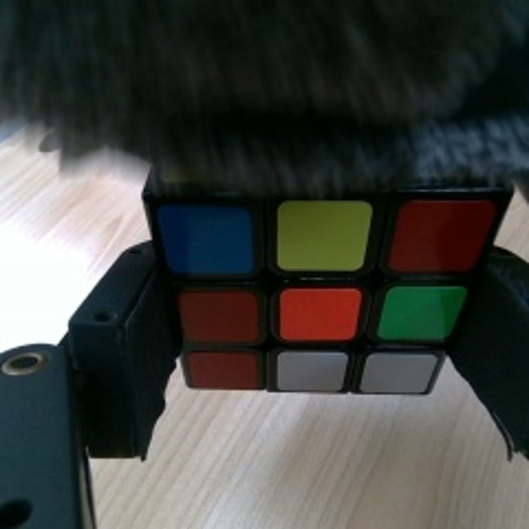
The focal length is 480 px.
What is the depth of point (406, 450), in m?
0.163
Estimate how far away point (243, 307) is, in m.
0.096
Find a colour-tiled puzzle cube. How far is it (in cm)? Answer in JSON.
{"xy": [316, 298], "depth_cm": 9.4}
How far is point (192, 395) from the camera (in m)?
0.204
